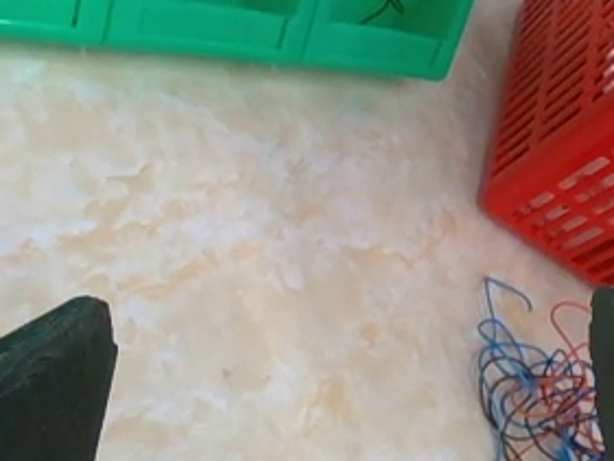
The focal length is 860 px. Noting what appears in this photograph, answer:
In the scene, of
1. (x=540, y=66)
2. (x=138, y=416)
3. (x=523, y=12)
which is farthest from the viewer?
(x=523, y=12)

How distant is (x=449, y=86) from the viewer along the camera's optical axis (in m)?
0.620

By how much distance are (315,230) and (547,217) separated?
16.6 centimetres

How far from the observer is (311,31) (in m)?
0.501

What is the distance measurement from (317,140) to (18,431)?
42.9 cm

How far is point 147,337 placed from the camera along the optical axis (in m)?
0.418

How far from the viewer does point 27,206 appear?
1.354ft

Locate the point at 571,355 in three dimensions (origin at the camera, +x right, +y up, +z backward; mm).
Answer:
(178, -83, -569)

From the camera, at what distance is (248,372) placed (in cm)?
43.8

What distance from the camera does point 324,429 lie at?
0.448 meters

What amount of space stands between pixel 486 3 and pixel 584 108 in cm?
22.9

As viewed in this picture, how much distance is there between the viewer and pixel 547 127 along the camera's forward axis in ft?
1.737

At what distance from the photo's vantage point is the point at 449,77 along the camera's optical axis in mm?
624

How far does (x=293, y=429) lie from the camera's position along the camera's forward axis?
1.439 ft

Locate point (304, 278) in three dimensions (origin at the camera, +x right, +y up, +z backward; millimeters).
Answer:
(-1, -27, -481)

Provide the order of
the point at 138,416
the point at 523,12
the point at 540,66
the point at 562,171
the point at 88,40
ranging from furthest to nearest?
the point at 523,12 > the point at 540,66 > the point at 562,171 > the point at 88,40 > the point at 138,416

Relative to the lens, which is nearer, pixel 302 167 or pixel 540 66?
pixel 302 167

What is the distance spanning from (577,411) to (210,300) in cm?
25.1

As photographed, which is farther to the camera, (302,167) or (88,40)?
(302,167)

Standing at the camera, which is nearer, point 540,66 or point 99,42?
point 99,42

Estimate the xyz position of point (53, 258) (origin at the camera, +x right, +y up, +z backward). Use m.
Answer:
(-0.119, -0.013, -0.409)

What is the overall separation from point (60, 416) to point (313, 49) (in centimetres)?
41.1

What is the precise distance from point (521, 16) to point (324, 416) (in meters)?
0.402
